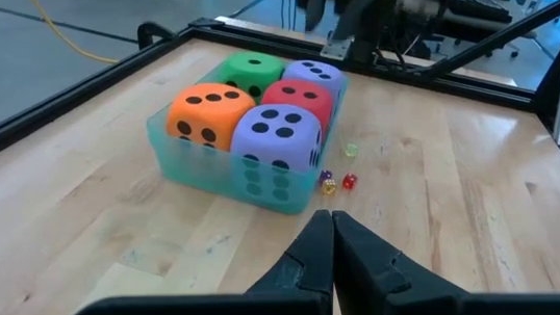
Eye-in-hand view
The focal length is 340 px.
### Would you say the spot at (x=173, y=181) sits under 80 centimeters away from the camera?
Yes.

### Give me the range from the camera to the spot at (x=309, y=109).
It's 38 centimeters away.

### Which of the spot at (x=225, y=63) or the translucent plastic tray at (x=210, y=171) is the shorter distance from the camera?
The translucent plastic tray at (x=210, y=171) is in front.

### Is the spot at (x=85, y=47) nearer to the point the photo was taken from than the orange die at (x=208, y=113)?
No.

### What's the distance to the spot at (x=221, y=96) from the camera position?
About 38 centimeters.

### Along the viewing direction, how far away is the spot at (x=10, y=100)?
Depth: 203 centimeters.

